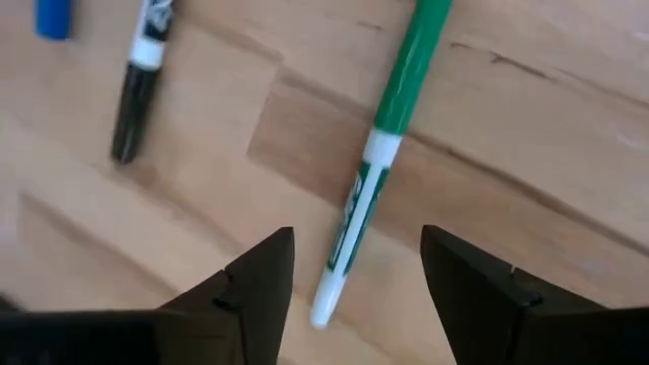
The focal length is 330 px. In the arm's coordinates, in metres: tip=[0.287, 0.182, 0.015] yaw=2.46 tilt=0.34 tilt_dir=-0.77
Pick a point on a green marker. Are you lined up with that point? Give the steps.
Green marker: at (380, 152)
Where the gripper would land: (373, 217)
Gap right in the image ≈ 0.002 m
Gap up in the image ≈ 0.026 m
Image right, in the arm's axes = (cos(yaw), sin(yaw)) = (cos(2.46), sin(2.46)) = (-0.777, 0.630)
Image up, in the arm's axes = (-sin(yaw), cos(yaw)) = (-0.630, -0.777)
Move = gap right * image right + gap up * image up = 0.002 * (-0.777, 0.630) + 0.026 * (-0.630, -0.777) = (-0.018, -0.019) m
Target = tip + move = (0.287, 0.182) + (-0.018, -0.019) = (0.269, 0.163) m
Length of the move = sqrt((-0.018)^2 + (-0.019)^2) = 0.026 m
Lined up (within 0.02 m)? 0.026 >= 0.02, so no
